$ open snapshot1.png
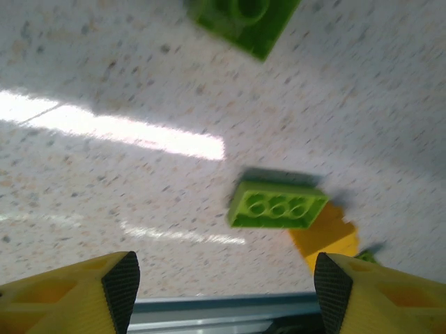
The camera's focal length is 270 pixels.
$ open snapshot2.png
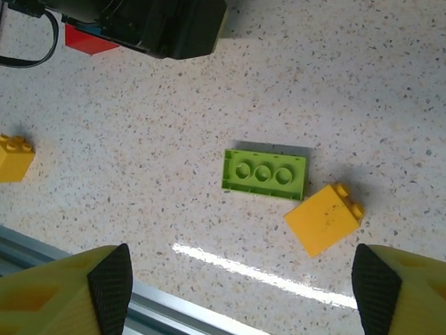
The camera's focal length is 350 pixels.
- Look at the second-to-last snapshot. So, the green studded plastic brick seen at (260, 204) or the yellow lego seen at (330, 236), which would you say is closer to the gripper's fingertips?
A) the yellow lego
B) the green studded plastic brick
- B
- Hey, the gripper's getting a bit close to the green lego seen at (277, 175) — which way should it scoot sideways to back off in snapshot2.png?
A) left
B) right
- A
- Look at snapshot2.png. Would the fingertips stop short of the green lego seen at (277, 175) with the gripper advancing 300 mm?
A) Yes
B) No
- B
